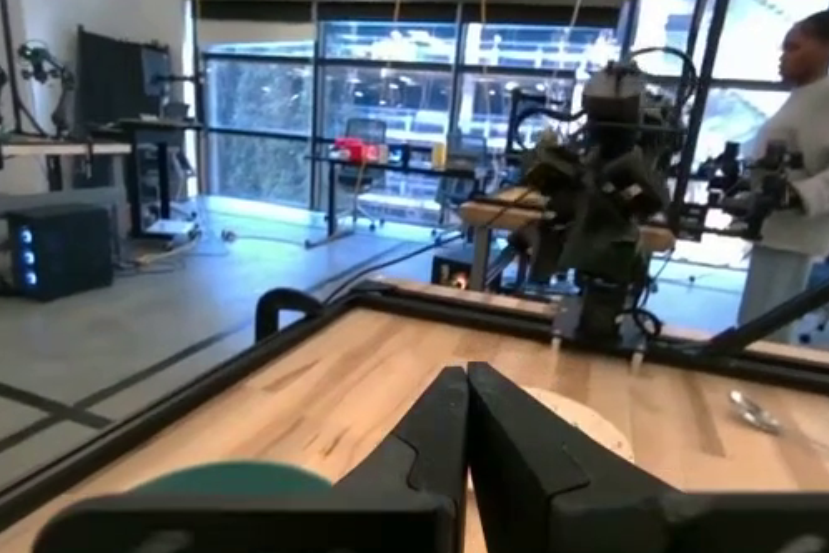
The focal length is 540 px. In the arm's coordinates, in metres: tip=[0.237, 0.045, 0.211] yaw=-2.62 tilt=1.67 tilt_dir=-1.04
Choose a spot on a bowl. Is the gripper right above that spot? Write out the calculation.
Bowl: at (233, 478)
Where the gripper would land: below the picture
Gap right in the picture ≈ -0.102 m
Gap up in the picture ≈ 0.183 m
Picture right, in the arm's axes = (cos(yaw), sin(yaw)) = (cos(-2.62), sin(-2.62)) = (-0.867, -0.498)
Picture up, in the arm's axes = (-sin(yaw), cos(yaw)) = (0.498, -0.867)
Move = gap right · picture right + gap up · picture up = -0.102 · (-0.867, -0.498) + 0.183 · (0.498, -0.867) = (0.180, -0.108) m
New position = tip + move = (0.237, 0.045) + (0.180, -0.108) = (0.417, -0.063) m
Length of the move = √(0.180² + (-0.108)²) = 0.210 m
Lined up (within 0.02 m)? 0.210 ≥ 0.02, so no
